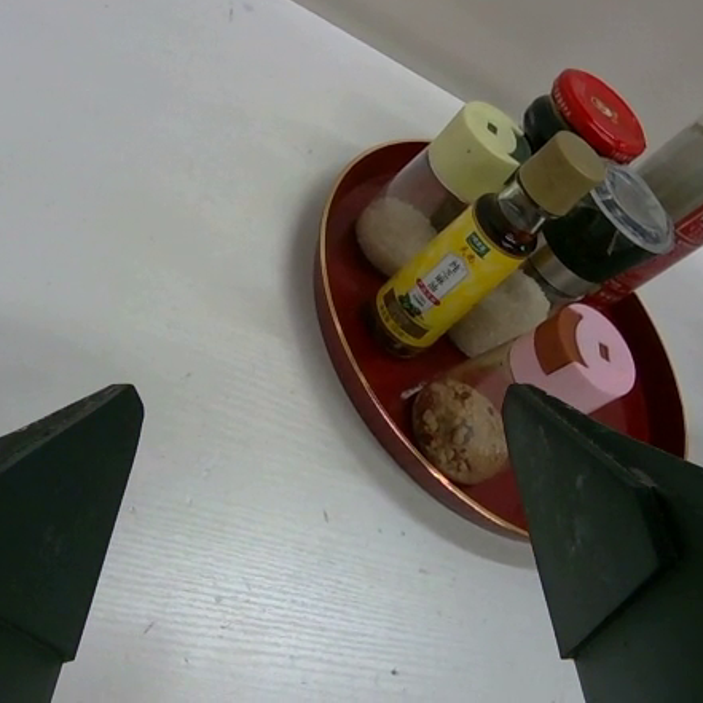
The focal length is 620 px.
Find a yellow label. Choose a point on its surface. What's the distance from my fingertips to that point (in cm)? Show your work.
Where the fingertips would meet: at (319, 398), depth ≈ 14.9 cm
Yellow label: at (458, 268), depth ≈ 30.3 cm
Ahead = object depth - fingertip depth = 30.3 - 14.9 = 15.4 cm
Right of the fingertips ≈ 6.3 cm
Down from the fingertips ≈ -4.6 cm
Total distance = sqrt(ahead^2 + right^2 + down^2) = sqrt(15.4^2 + 6.3^2 + (-4.6)^2) = 17.3 cm
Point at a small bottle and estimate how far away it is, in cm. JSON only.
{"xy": [494, 236], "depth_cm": 28.7}
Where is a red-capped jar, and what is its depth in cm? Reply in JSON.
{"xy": [582, 106], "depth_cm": 33.8}
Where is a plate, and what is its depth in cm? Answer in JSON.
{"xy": [359, 372], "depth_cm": 31.6}
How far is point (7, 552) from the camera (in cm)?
9.3
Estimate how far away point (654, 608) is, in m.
0.08
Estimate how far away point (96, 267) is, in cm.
30.0
